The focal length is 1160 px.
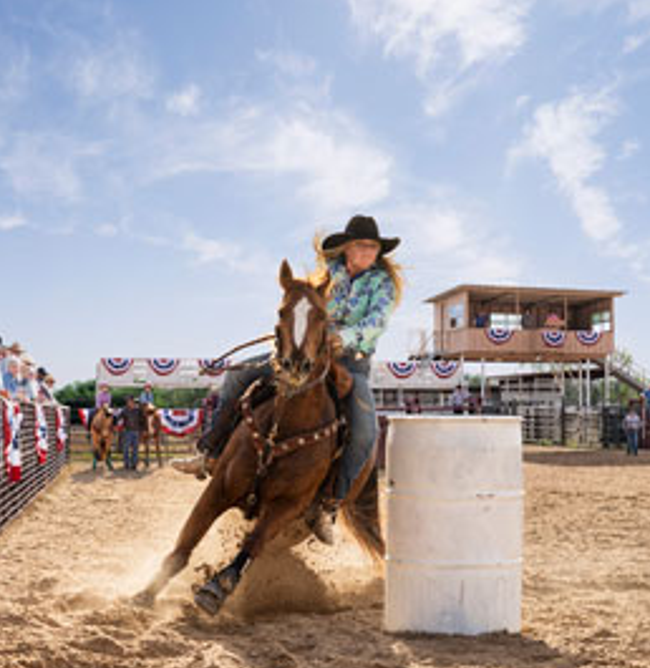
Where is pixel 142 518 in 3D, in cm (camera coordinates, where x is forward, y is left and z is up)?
(1557, 243, -243)

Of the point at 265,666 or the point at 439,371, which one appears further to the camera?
the point at 439,371

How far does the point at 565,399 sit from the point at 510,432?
47.3 metres

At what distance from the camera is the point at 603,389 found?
52.0 meters

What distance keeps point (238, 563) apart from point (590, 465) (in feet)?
86.2

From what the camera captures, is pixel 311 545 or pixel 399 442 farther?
pixel 311 545

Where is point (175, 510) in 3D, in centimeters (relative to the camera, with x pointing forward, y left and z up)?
(1707, 219, -254)

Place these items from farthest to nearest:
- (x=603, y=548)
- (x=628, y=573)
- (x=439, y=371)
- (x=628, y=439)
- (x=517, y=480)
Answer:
(x=439, y=371)
(x=628, y=439)
(x=603, y=548)
(x=628, y=573)
(x=517, y=480)

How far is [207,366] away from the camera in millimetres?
7515

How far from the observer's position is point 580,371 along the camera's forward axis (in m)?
53.3

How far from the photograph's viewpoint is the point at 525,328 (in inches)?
2031

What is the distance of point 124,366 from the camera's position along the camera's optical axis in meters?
41.4

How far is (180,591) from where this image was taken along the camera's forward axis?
8070mm

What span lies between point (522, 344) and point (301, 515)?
43908mm

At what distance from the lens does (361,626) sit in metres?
7.44

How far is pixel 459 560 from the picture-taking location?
7.05m

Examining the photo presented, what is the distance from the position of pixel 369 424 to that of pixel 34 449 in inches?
495

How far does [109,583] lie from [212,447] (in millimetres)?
1419

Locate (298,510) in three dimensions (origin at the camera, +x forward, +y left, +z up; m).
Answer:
(7.56, 0.18, -1.10)

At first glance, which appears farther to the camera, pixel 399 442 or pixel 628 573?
pixel 628 573

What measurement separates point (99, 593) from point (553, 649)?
2.95 metres

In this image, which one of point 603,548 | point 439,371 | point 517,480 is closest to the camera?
point 517,480

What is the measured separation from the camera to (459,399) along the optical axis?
1801 inches
